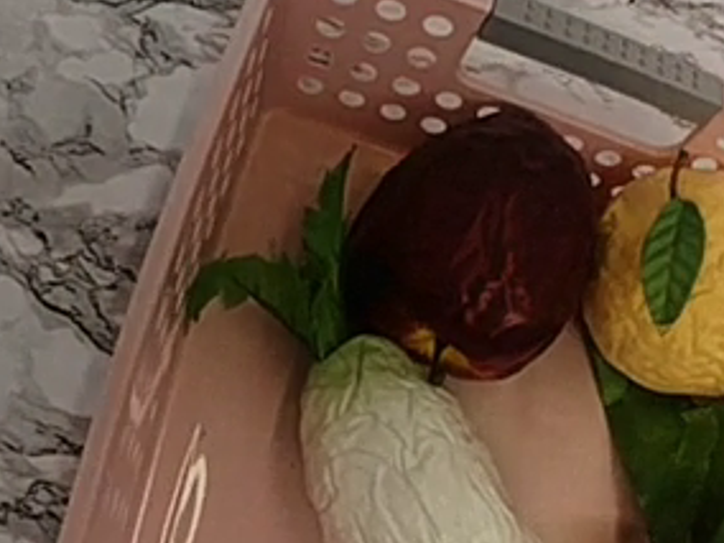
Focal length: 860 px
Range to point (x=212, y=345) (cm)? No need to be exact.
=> 27 centimeters
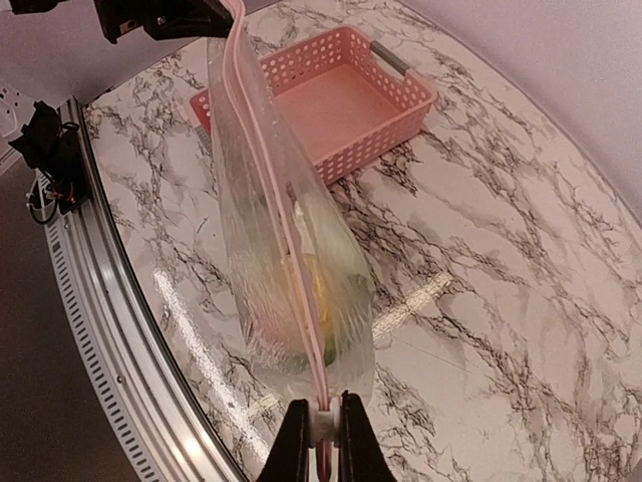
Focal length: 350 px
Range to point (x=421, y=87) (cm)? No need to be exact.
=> 43 centimeters
